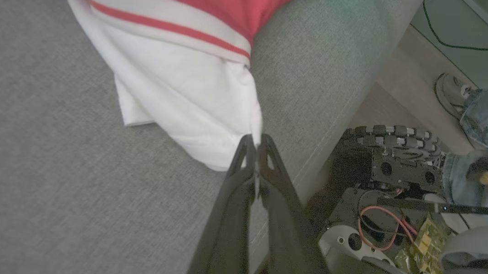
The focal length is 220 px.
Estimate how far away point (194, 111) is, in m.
0.129
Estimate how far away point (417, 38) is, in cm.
71.9
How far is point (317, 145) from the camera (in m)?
0.184
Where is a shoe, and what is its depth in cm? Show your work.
Pixel: (452, 91)
Edge pixels: (434, 82), (465, 102)
Span in the image = √((465 - 434)² + (102 - 82)²) = 37 px
Physical span ≈ 11.7 cm
Depth = focal length × physical span / span in the image = 220 × 11.7 / 37 = 69.6 cm
